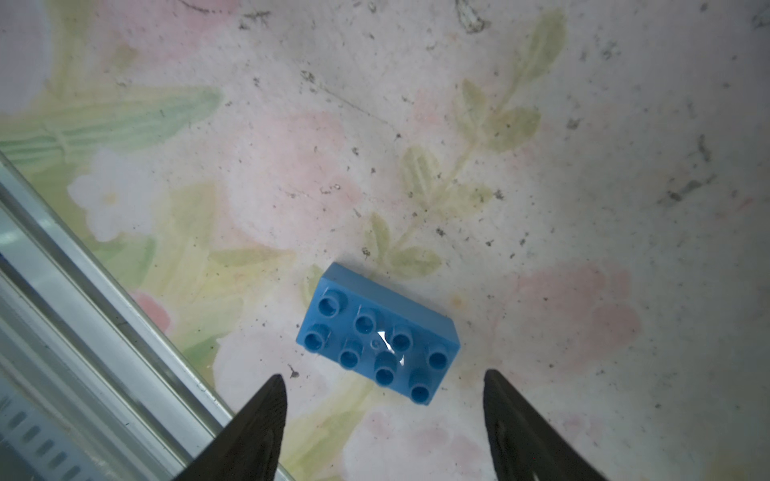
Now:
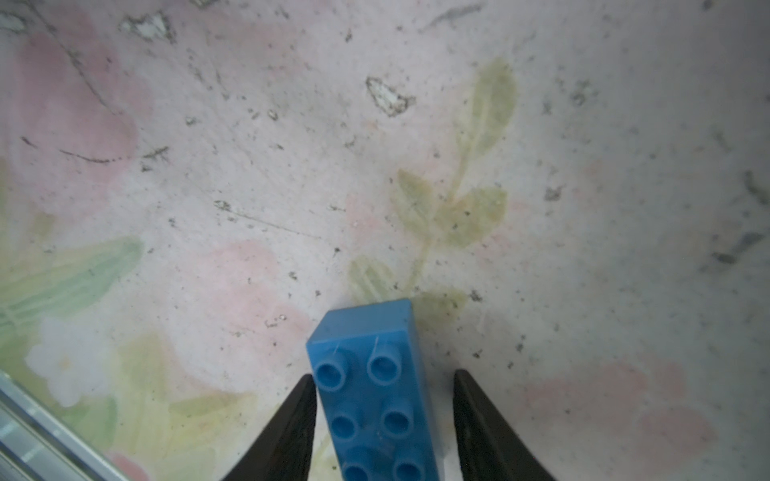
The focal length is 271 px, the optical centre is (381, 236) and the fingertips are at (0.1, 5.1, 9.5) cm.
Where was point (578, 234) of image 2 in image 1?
[583, 159]
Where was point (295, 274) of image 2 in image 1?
[358, 150]
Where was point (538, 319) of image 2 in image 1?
[541, 221]
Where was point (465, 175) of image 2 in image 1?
[514, 95]
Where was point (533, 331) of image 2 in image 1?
[535, 230]
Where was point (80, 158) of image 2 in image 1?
[180, 2]
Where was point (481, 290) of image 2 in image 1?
[505, 190]
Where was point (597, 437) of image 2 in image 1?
[562, 322]
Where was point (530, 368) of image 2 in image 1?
[526, 260]
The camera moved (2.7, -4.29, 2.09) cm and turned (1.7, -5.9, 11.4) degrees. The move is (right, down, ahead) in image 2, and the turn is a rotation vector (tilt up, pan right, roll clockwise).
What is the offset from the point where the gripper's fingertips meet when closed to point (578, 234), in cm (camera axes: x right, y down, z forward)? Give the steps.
In image 1: (583, 159)
Lens distortion: small
Corrected for the turn = (583, 159) rotated by (-1.7, 5.9, -11.4) degrees = (607, 117)
Shift in y = 117 - 234 = -117 px
Pixels from centre = 117 - 236 = -119 px
Depth = (focal length × move down - pixels from centre × move ahead) / shift = (271 × (-4.29) - (-119) × 2.09) / (-117) = (-1162.59 - (-248.71)) / (-117) = -913.88 / (-117) = 7.8 cm
Right of the camera = (x - centre x) × depth / focal length = (578 - 381) × 7.8 / 271 = 5.7 cm
Down from the camera = (y - centre y) × depth / focal length = (234 - 236) × 7.8 / 271 = -0.1 cm
Offset = (right, down, depth) - fingertips = (5.7, -0.1, 7.8) - (0.1, 5.1, 9.5) = (5.6, -5.2, -1.7) cm
Would closing now pinch that exact spot? no
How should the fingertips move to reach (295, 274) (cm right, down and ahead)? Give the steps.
In image 1: (358, 150)
Lens distortion: small
Corrected for the turn = (358, 150) rotated by (-1.7, 5.9, -11.4) degrees = (370, 163)
Shift in y = 163 - 274 = -111 px
Pixels from centre = 163 - 236 = -73 px
Depth = (focal length × move down - pixels from centre × move ahead) / shift = (271 × (-4.29) - (-73) × 2.09) / (-111) = (-1162.59 - (-152.57)) / (-111) = -1010.02 / (-111) = 9.1 cm
Right of the camera = (x - centre x) × depth / focal length = (295 - 381) × 9.1 / 271 = -2.9 cm
Down from the camera = (y - centre y) × depth / focal length = (274 - 236) × 9.1 / 271 = 1.3 cm
Offset = (right, down, depth) - fingertips = (-2.9, 1.3, 9.1) - (0.1, 5.1, 9.5) = (-3.0, -3.8, -0.4) cm
Would closing now pinch that exact spot? no
